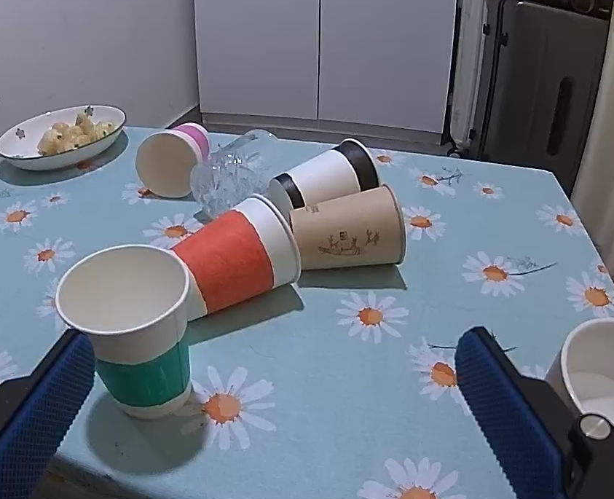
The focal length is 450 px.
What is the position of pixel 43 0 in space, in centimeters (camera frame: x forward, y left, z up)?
(82.0, 63.4, 59.6)

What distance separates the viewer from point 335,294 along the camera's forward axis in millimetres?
363

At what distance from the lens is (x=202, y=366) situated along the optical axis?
0.296m

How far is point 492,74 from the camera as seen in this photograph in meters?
1.162

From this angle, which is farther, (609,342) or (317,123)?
(317,123)

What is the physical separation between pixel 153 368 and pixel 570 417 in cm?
20.4

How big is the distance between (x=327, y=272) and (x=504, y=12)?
104.7cm

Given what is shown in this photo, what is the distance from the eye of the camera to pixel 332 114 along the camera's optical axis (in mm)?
1717

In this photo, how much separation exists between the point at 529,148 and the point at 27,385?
50.70 inches

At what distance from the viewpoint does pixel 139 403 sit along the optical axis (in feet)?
0.793

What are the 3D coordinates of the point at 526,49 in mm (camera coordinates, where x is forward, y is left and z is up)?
(984, -588, 506)

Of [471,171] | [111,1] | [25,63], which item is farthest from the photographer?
[111,1]

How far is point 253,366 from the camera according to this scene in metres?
0.300

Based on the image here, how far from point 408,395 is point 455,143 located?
147.9cm

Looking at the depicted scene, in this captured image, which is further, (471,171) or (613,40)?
(613,40)

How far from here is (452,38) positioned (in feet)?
4.763

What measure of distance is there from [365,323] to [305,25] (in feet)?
4.867

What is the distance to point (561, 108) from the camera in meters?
1.039

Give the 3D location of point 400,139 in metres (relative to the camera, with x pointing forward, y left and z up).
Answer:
(1.715, -0.374, 0.430)

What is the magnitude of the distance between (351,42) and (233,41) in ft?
1.530

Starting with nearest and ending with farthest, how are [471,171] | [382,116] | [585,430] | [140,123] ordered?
1. [585,430]
2. [471,171]
3. [140,123]
4. [382,116]

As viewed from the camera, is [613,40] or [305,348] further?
[613,40]

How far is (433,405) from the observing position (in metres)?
0.274
